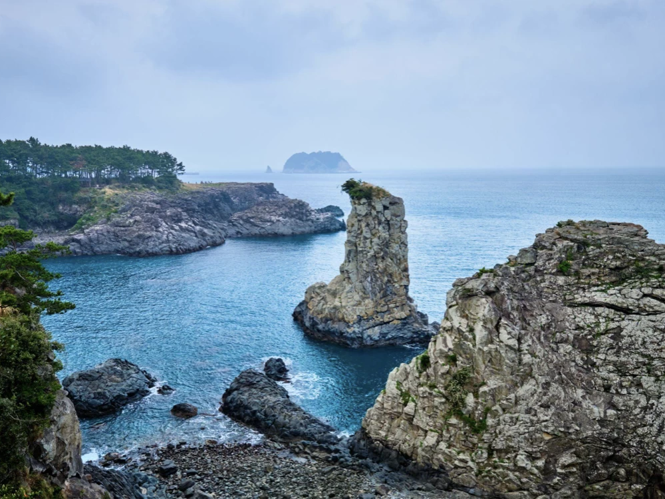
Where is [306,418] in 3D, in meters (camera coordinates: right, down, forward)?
(-2.40, 15.80, 48.93)

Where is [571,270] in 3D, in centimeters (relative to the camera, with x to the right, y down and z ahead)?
(1804, 159, 4000)

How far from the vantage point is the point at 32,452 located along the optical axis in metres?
28.2

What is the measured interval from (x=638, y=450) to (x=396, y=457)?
16.7 metres

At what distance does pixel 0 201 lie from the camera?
113ft

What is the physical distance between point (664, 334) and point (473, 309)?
41.3 feet

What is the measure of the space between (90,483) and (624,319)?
124 ft

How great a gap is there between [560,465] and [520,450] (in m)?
2.67

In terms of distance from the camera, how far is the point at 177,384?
57502 millimetres

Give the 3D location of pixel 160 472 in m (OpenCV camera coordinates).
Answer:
(-13.43, 17.44, 40.73)

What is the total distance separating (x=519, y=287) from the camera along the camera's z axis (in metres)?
40.0

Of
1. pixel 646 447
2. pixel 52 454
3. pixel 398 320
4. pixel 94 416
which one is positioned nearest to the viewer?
pixel 52 454

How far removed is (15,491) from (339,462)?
24749 mm

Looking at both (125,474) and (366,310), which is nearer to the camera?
(125,474)

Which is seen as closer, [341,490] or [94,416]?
[341,490]

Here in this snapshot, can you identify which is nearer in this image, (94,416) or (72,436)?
(72,436)

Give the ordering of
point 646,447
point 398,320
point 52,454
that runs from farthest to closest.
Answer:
point 398,320
point 646,447
point 52,454

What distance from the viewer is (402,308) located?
236 feet

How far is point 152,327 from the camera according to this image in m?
74.1

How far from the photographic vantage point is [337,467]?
136 ft

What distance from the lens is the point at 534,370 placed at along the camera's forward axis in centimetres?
3742

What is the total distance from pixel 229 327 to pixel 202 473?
35.3 m

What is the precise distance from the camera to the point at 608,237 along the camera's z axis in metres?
39.8
